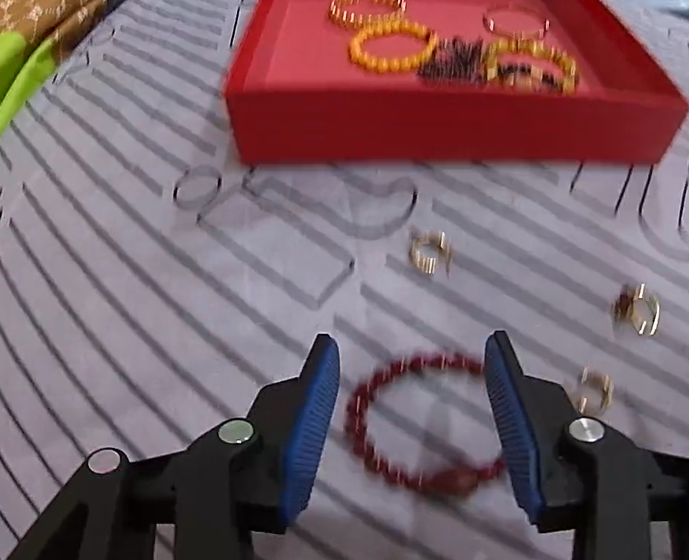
1. Between the spot at x=359, y=337 and the spot at x=475, y=156, which is at greater depth?
spot at x=475, y=156
2. Depth check: which is nearer the camera, the spot at x=277, y=400 or the spot at x=426, y=558?
spot at x=277, y=400
3. Camera-to-spot at x=134, y=390 range in cm? Digits only.
16.9
4. Hey, which is nearer the camera, the spot at x=330, y=58 or the spot at x=349, y=89?
spot at x=349, y=89
5. Please give distance of the spot at x=330, y=58 from the spot at x=475, y=156. Measure in cm. Digits only.
12.8
6. What's the straight distance from the spot at x=426, y=558 over to the spot at x=134, y=390 in cm? Digits only.
12.5
